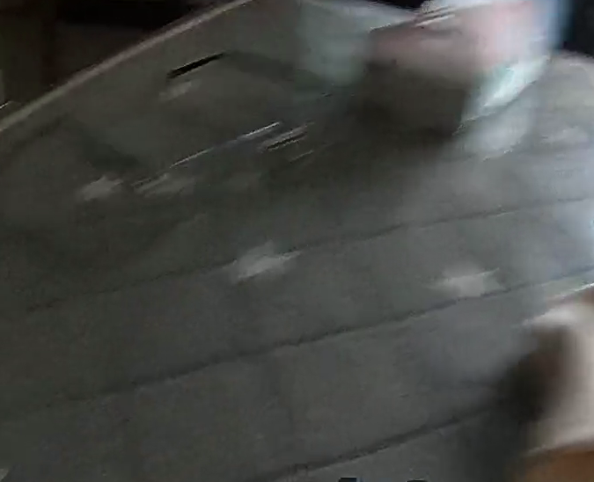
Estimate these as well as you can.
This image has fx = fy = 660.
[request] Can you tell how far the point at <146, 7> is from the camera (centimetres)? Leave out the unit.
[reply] 241.6
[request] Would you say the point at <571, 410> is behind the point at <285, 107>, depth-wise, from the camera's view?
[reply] nope
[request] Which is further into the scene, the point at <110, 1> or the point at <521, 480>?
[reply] point at <110, 1>
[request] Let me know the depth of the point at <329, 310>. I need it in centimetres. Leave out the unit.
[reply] 26.9
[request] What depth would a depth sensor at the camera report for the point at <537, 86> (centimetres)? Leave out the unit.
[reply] 48.0
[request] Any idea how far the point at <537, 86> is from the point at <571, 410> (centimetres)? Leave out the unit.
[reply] 34.1
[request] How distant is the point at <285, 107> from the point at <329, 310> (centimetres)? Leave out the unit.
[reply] 18.9
